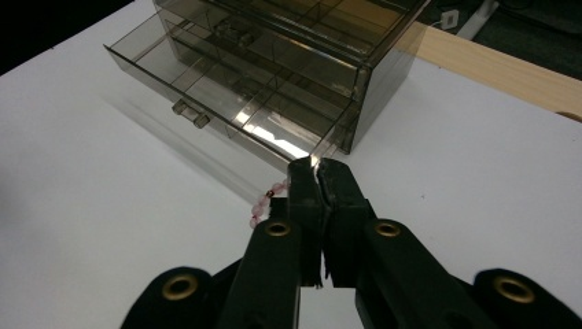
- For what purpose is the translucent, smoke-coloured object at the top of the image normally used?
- It is normally used to store and organise small items.
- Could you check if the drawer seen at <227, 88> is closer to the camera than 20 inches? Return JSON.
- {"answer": true}
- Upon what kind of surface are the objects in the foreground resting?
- A flat white surface
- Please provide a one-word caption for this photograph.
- Robotics
